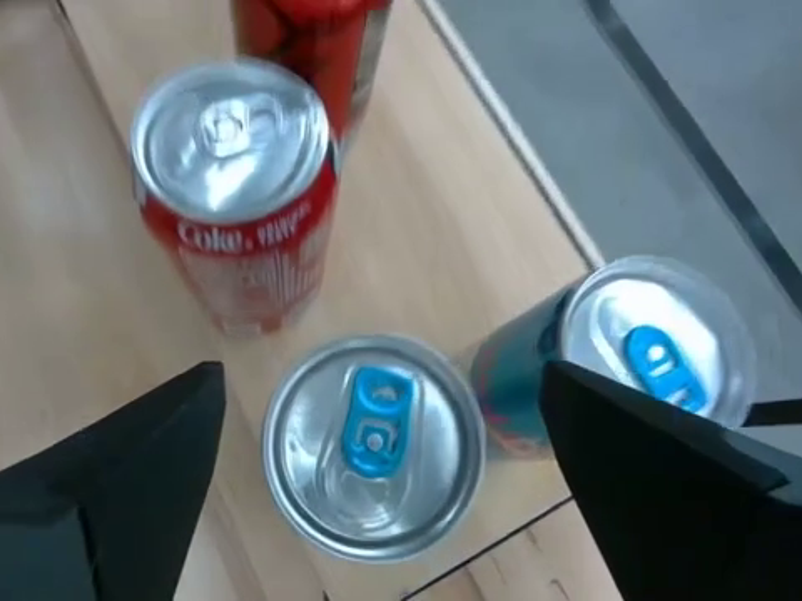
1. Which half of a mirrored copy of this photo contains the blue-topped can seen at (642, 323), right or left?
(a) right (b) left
b
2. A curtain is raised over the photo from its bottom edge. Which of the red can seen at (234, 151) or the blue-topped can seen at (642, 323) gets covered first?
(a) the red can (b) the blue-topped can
b
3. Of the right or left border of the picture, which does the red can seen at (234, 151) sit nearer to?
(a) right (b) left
b
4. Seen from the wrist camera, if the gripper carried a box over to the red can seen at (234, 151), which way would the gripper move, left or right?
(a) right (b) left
b
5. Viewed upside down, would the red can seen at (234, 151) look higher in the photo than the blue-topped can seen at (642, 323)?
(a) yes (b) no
b
